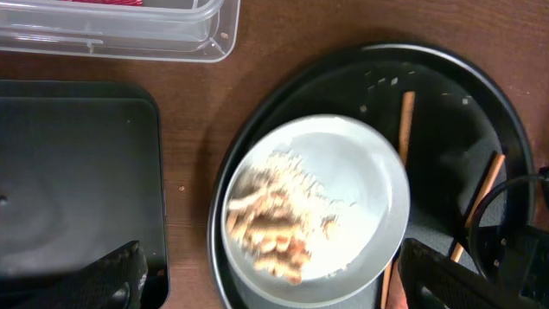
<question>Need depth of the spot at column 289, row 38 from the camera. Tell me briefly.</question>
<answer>Measured from the camera, the spot at column 289, row 38 is 26.1 centimetres away.</answer>
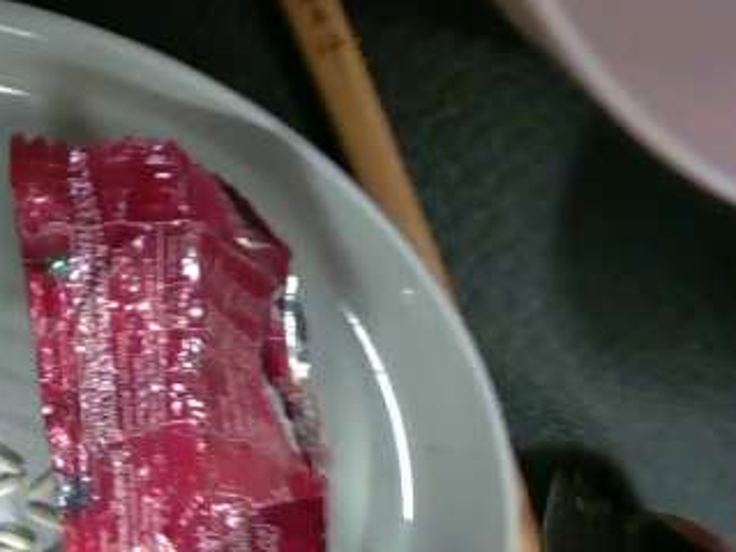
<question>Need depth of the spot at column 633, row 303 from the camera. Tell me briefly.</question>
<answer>Measured from the camera, the spot at column 633, row 303 is 14.4 centimetres away.</answer>
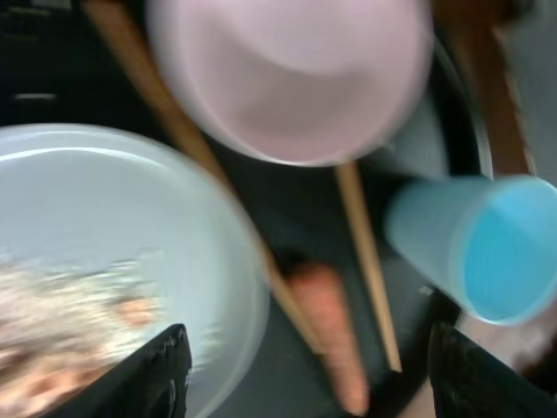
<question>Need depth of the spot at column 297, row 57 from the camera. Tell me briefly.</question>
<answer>Measured from the camera, the spot at column 297, row 57 is 22.2 centimetres away.</answer>
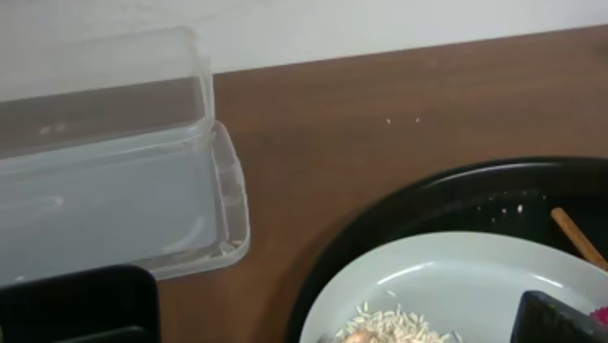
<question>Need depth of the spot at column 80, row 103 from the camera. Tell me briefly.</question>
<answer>Measured from the camera, the spot at column 80, row 103 is 56.3 centimetres away.</answer>
